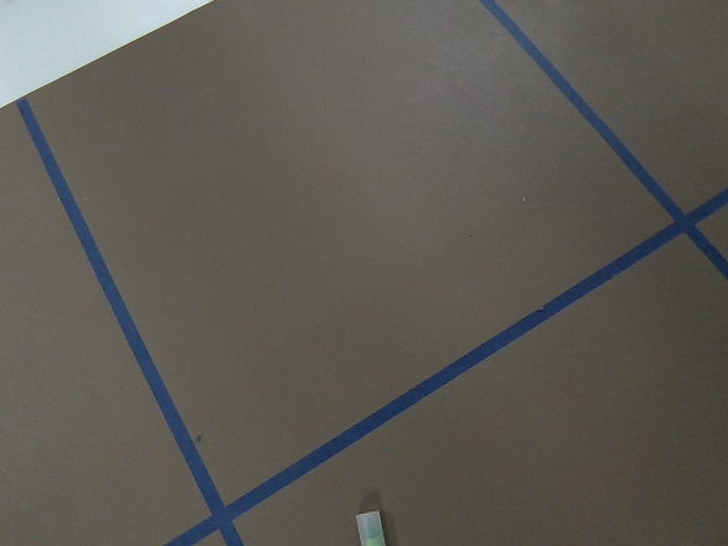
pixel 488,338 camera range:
42 centimetres.
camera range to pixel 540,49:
51 centimetres.
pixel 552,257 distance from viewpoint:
44 centimetres.
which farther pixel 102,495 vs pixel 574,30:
Pixel 574,30.
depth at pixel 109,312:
44 centimetres.
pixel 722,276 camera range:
43 centimetres.
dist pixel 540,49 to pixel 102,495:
50 centimetres.
